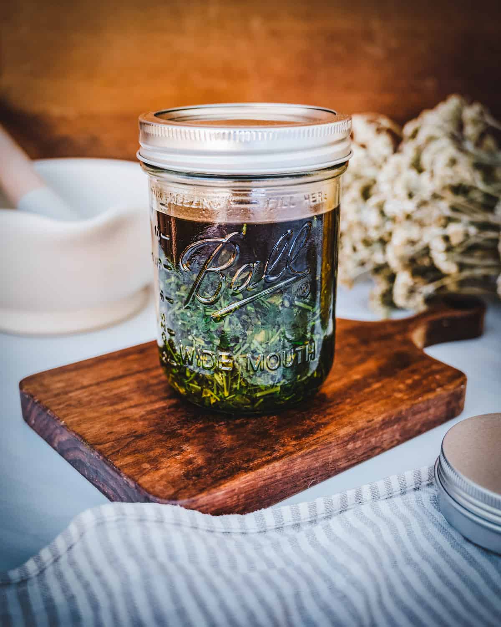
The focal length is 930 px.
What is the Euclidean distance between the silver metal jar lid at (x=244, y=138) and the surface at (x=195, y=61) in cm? 32.1 centimetres
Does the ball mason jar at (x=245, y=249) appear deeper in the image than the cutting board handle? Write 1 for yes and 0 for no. 0
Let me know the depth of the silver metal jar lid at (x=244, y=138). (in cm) 35.8 centimetres
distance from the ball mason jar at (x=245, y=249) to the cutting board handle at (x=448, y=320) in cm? 18.2 centimetres
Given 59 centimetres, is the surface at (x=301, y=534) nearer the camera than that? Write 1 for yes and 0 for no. 1
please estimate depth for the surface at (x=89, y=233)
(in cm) 47.8 centimetres
